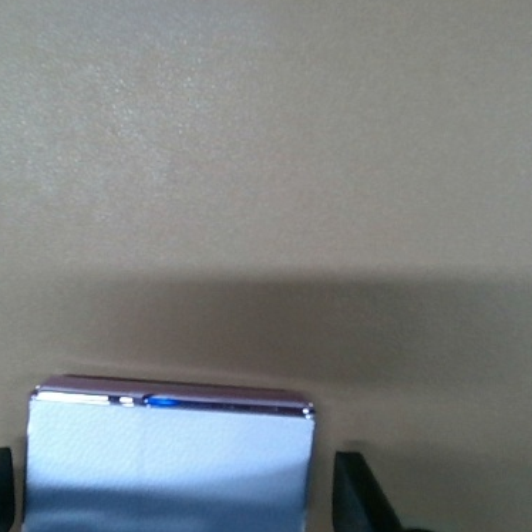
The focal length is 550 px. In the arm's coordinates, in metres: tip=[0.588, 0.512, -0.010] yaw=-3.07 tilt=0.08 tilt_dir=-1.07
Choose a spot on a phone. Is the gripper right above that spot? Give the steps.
Phone: at (169, 505)
Where the gripper would land: (179, 465)
Offset right in the image ~ 0.000 m
Offset up in the image ~ 0.000 m
Image right, in the arm's axes = (cos(yaw), sin(yaw)) = (cos(-3.07), sin(-3.07)) = (-0.997, -0.072)
Image up, in the arm's axes = (-sin(yaw), cos(yaw)) = (0.072, -0.997)
Move = offset right * image right + offset up * image up = 0.000 * (-0.997, -0.072) + 0.000 * (0.072, -0.997) = (0.000, 0.000) m
New position = tip + move = (0.588, 0.512) + (0.000, 0.000) = (0.588, 0.512) m
Distance to move = sqrt(0.000**2 + 0.000**2) = 0.000 m
Lined up (within 0.02 m)? 0.000 < 0.02, so yes
